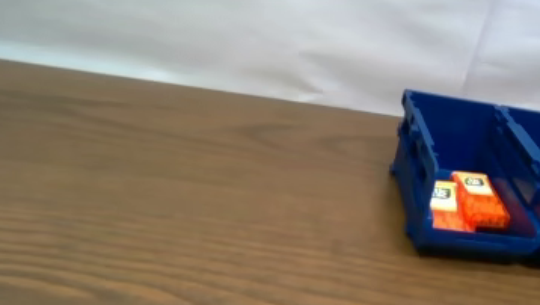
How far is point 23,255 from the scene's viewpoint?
0.341 m

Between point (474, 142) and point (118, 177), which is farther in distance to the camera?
point (474, 142)

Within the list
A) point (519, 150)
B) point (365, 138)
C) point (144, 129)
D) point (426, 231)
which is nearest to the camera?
point (426, 231)

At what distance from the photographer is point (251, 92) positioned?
2.003 ft

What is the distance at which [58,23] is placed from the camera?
0.594 metres

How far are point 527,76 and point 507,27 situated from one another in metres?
0.068

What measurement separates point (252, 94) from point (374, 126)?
0.504 feet

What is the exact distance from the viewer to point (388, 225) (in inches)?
16.10

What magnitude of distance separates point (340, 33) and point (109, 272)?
1.203 feet

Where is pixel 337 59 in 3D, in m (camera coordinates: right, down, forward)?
(0.081, -0.109, 0.580)

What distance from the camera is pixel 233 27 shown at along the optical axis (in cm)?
57.6

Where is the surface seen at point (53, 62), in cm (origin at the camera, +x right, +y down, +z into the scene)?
(-24.8, -10.3, 61.5)

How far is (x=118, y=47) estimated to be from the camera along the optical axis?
1.968 feet

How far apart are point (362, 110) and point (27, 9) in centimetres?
39.4

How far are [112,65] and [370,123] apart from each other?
31.1 cm

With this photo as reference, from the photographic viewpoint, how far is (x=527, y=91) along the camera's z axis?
0.576 meters

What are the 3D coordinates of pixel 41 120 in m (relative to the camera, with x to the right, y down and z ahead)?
(-0.216, -0.030, 0.503)

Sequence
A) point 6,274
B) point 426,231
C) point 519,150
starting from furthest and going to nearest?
point 519,150, point 426,231, point 6,274

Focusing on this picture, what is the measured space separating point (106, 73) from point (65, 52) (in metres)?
0.048

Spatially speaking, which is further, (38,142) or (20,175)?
(38,142)

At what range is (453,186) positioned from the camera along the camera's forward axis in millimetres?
403

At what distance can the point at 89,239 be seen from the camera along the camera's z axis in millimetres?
362

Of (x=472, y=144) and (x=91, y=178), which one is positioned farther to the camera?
(x=472, y=144)
